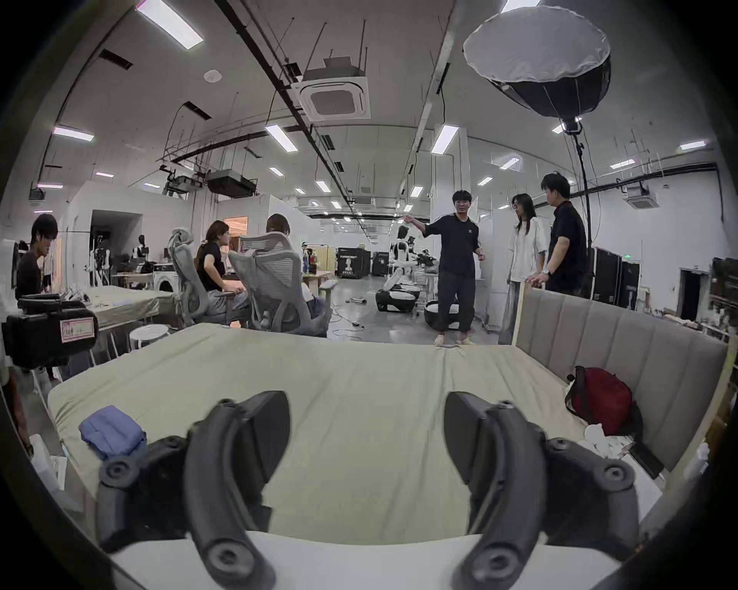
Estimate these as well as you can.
Question: How far does point [305, 448] lie from the point of view of this shot (m)?
Answer: approximately 0.41 meters

Question: Which sits further from the lens, point [201, 184] or point [298, 196]?
Answer: point [298, 196]

Question: Please report the distance between the lens and point [428, 396]. [m]
Answer: approximately 0.65 meters

Question: Is point [276, 341] more in the foreground than point [366, 144]? Yes or no?
Answer: yes

Question: how far point [428, 396] from point [276, 341]
[m]
Answer: approximately 0.78 meters

Question: Camera-to-point [300, 142] range (m)?
Answer: approximately 5.69 meters

